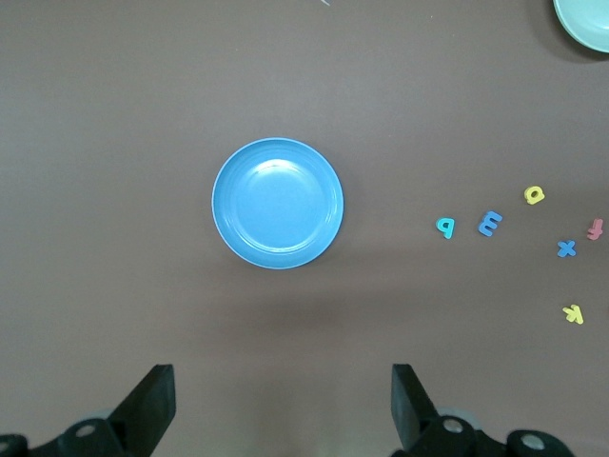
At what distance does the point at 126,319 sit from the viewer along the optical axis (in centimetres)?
61.5

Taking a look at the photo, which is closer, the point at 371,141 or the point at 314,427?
the point at 371,141

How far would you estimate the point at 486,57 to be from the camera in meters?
0.533

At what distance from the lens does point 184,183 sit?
574 millimetres

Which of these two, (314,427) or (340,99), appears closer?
(340,99)

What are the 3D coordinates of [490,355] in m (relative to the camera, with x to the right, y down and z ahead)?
(0.306, 0.206, 0.613)

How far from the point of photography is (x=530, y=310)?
59.8cm

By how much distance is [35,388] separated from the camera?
64.2cm

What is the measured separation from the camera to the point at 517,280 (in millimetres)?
590

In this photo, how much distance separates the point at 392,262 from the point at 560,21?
0.410 m

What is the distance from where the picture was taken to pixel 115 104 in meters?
0.555

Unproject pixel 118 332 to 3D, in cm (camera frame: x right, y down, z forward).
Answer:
(-32.0, 16.9, 62.0)

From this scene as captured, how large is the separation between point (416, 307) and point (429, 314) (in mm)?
26

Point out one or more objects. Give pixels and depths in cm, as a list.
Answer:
- blue plate (277,204): 57.2 cm

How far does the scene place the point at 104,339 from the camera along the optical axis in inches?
24.51

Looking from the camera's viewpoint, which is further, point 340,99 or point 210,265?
point 210,265

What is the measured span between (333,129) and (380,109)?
0.246 ft

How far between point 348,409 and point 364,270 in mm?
250
